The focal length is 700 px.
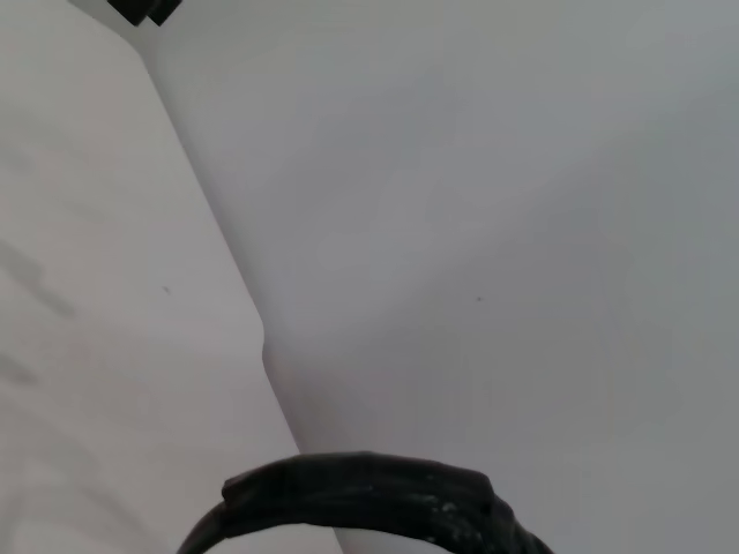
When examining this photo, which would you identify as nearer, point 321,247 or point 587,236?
point 587,236

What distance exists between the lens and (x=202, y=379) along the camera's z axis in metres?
0.46

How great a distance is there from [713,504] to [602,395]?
81 mm

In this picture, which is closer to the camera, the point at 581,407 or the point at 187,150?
the point at 581,407

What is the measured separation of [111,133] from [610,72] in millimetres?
407

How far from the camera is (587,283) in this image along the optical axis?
1.457 feet

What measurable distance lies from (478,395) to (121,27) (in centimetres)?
64.2

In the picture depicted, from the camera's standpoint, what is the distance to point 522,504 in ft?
1.42

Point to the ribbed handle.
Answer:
(371, 498)

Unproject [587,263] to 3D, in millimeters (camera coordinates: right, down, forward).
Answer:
(134, -10, 447)

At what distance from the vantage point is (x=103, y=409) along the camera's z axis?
37.3 centimetres

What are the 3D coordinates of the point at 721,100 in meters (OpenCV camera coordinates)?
(0.206, -0.107, 0.423)

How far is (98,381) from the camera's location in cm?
38.6

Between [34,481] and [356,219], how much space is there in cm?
32.0

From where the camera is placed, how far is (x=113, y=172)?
0.56m

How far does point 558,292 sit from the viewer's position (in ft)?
1.49

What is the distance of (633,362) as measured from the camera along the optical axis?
41.7 centimetres

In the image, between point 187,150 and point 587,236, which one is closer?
point 587,236
